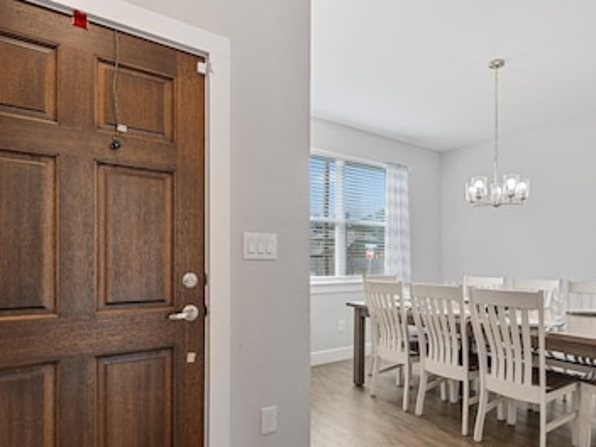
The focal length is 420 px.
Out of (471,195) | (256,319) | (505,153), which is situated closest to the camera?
(256,319)

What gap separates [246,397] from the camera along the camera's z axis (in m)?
1.85

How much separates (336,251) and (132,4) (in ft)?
11.4

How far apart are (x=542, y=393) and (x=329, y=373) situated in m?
2.34

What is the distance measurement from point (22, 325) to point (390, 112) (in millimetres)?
3792

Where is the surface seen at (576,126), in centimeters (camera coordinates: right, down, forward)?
(299, -103, 422)

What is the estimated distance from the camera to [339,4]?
2.67 m

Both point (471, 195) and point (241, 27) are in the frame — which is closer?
point (241, 27)

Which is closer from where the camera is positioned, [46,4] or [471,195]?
[46,4]

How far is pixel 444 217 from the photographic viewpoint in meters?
5.64

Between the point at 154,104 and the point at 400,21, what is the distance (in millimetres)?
1774

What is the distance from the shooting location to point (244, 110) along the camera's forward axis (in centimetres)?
197

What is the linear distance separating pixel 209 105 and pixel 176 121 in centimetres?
15

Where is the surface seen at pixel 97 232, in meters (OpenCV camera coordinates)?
(-0.71, 0.05, 1.64)

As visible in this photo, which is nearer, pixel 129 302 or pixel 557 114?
pixel 129 302

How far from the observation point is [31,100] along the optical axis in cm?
157

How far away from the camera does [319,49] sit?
3.25 m

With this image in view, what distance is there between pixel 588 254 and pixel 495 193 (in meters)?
1.64

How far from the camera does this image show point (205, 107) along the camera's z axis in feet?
6.14

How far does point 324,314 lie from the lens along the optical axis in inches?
179

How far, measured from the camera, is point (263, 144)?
6.58 ft

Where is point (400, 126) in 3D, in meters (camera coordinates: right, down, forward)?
(1.22, -1.09, 4.82)

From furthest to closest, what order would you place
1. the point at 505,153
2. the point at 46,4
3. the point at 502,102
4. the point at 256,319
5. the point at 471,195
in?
the point at 505,153, the point at 502,102, the point at 471,195, the point at 256,319, the point at 46,4
